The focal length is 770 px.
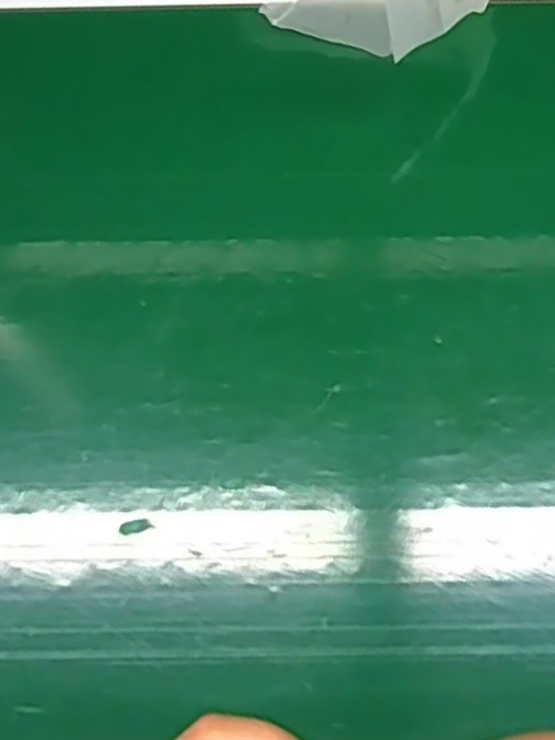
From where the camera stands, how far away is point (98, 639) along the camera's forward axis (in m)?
0.354

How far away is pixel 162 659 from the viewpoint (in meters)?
0.350

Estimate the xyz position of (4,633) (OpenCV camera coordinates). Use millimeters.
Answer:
(-110, 100, 359)

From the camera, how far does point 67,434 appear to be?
1.242 m

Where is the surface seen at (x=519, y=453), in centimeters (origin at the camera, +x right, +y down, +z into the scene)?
(11.0, 3.3, 36.2)

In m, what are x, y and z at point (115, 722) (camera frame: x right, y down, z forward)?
(-0.062, 0.130, 0.350)

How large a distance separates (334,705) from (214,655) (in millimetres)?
51

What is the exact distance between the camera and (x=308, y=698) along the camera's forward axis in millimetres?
340

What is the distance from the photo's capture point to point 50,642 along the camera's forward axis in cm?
35.5

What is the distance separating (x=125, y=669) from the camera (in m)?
0.350

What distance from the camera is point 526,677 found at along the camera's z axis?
338 mm

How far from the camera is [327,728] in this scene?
338mm

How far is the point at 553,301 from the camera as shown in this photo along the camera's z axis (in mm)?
383
